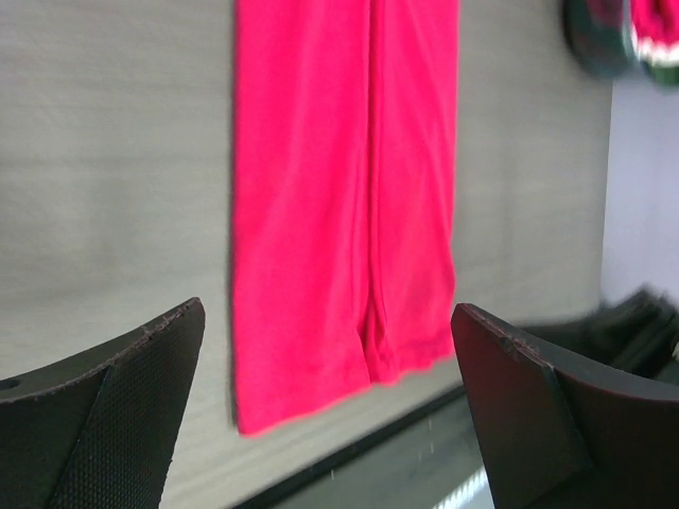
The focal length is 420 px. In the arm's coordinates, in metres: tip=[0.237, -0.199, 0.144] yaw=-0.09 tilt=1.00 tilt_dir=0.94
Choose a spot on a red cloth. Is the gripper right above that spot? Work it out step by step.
Red cloth: at (345, 95)
Spot straight below the gripper: (195, 274)
Gap right in the image ≈ 0.107 m
Gap up in the image ≈ 0.123 m
Image right, in the arm's axes = (cos(yaw), sin(yaw)) = (cos(-0.09), sin(-0.09)) = (0.996, -0.090)
Image up, in the arm's axes = (-sin(yaw), cos(yaw)) = (0.090, 0.996)
Move = gap right × image right + gap up × image up = 0.107 × (0.996, -0.090) + 0.123 × (0.090, 0.996) = (0.118, 0.113) m
New position = tip + move = (0.237, -0.199) + (0.118, 0.113) = (0.355, -0.086) m
Length of the move = √(0.118² + 0.113²) = 0.163 m
Lined up (within 0.02 m)? 0.163 ≥ 0.02, so no
